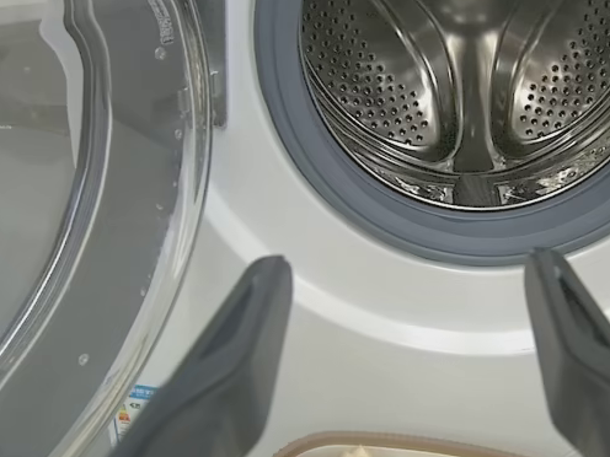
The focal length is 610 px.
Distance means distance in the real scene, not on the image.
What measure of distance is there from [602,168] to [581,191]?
0.077 feet

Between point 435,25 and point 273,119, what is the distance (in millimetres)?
319

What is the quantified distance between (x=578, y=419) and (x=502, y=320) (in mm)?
416

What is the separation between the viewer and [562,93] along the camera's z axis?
65.1 cm

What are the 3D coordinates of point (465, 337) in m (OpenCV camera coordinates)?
(0.128, 0.088, 0.482)

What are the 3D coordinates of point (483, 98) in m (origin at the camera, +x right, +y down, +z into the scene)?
(0.207, -0.150, 0.676)

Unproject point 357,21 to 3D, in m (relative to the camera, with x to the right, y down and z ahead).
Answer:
(0.053, -0.218, 0.623)

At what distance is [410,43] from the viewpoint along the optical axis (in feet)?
2.129

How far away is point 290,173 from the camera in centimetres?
43.4

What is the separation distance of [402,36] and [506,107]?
150 mm

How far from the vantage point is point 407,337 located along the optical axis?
48.4 centimetres

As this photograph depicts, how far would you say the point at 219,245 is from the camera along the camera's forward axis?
1.493ft

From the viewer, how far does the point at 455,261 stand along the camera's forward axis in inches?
17.82

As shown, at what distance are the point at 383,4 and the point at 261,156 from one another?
0.288m

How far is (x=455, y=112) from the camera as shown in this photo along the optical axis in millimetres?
689

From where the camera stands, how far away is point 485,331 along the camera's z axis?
0.480 m

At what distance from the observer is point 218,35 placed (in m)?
0.376

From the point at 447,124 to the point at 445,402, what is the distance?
1.084ft
